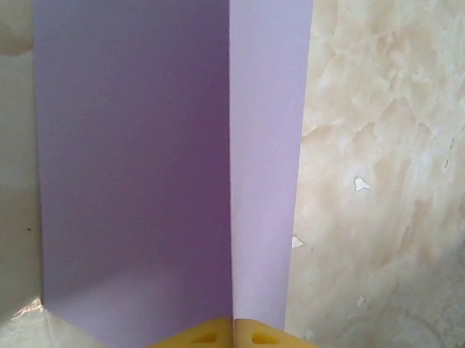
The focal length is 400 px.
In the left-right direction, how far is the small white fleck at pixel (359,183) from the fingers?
I'd say 63 millimeters to the right.
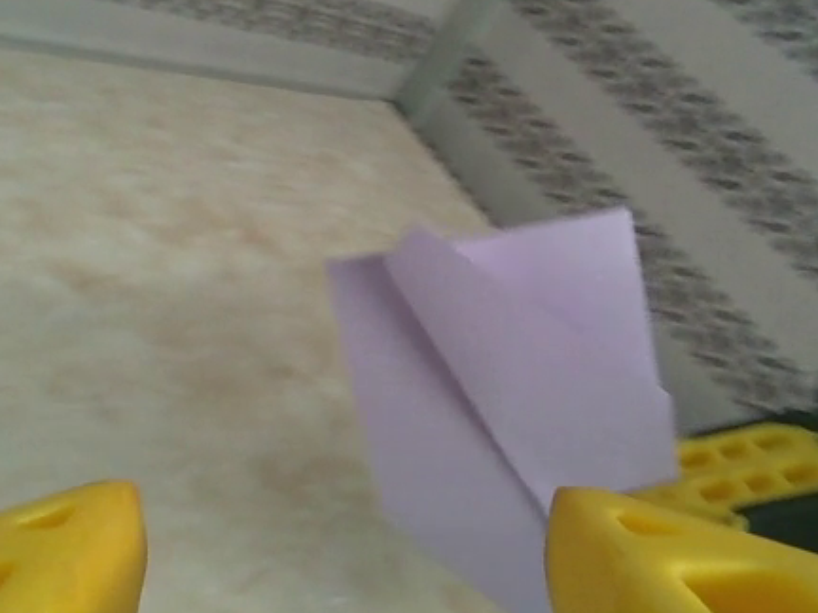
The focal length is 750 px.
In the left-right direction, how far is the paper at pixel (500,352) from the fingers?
I'd say 46 millimeters to the right.
